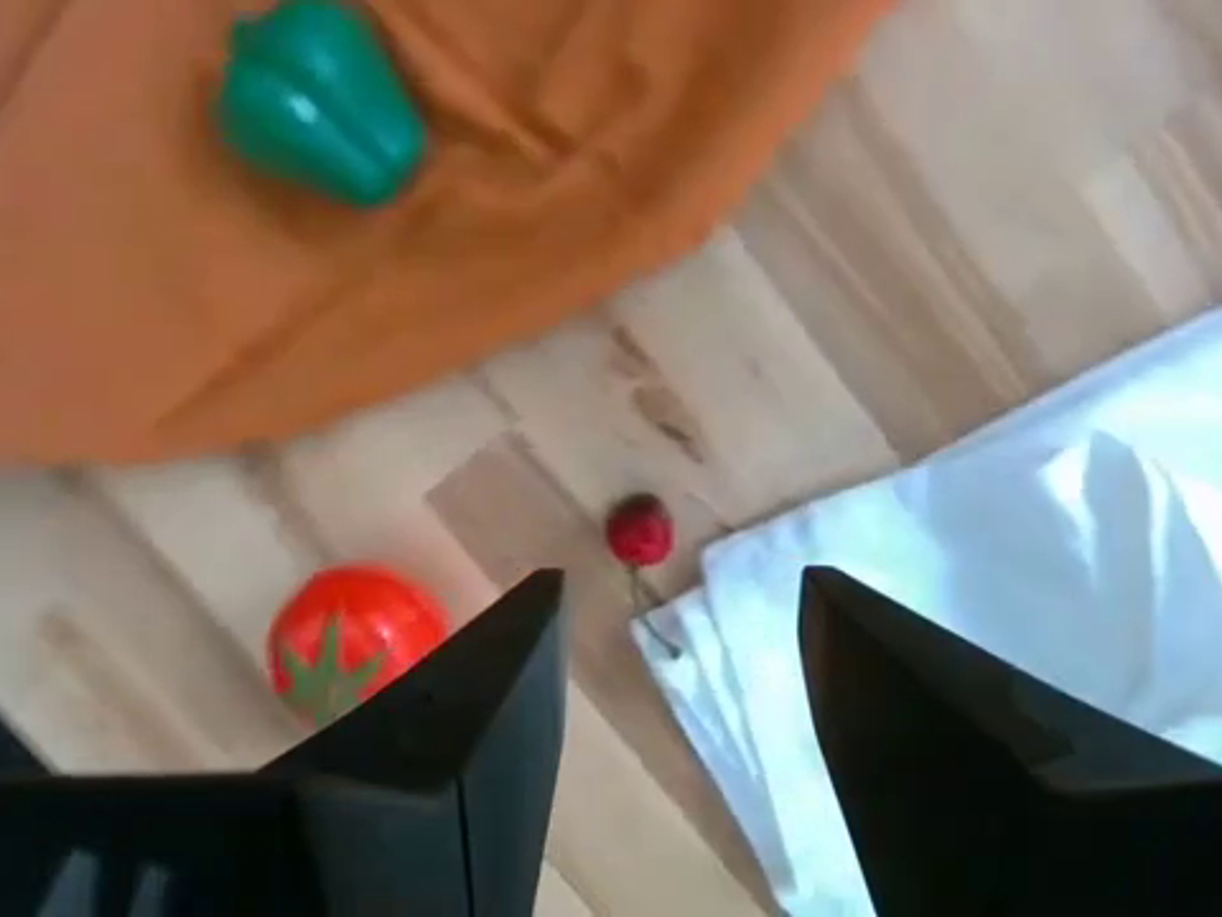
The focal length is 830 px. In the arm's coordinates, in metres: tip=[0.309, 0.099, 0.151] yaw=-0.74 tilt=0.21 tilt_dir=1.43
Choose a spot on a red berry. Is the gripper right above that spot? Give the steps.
Red berry: pixel (637, 523)
Spot straight below the gripper: (710, 425)
Gap right in the picture ≈ -0.023 m
Gap up in the picture ≈ -0.032 m
Picture right, in the arm's axes = (cos(yaw), sin(yaw)) = (cos(-0.74), sin(-0.74)) = (0.738, -0.674)
Picture up, in the arm's axes = (-sin(yaw), cos(yaw)) = (0.674, 0.738)
Move = gap right × picture right + gap up × picture up = -0.023 × (0.738, -0.674) + (-0.032) × (0.674, 0.738) = (-0.039, -0.008) m
New position = tip + move = (0.309, 0.099) + (-0.039, -0.008) = (0.270, 0.091) m
Length of the move = √((-0.039)² + (-0.008)²) = 0.040 m
Lined up (within 0.02 m)? 0.040 ≥ 0.02, so no
